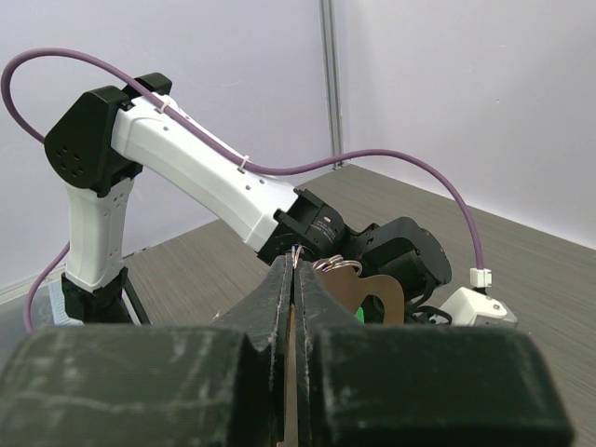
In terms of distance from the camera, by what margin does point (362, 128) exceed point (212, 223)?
Approximately 13.9cm.
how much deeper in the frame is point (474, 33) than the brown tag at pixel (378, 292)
About 38.4cm further away.
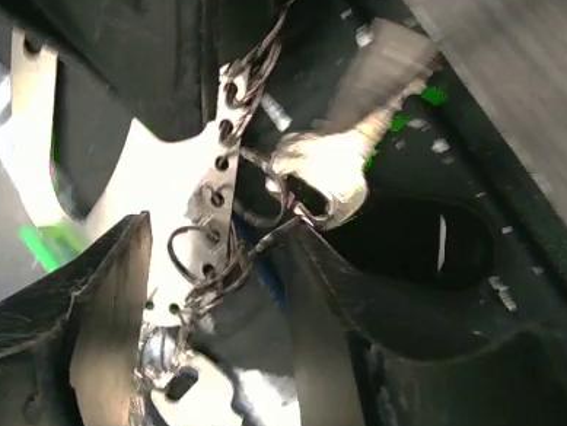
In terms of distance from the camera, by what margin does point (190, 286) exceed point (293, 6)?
Approximately 2.4cm.
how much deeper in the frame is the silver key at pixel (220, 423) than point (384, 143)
About 3.4cm further away.
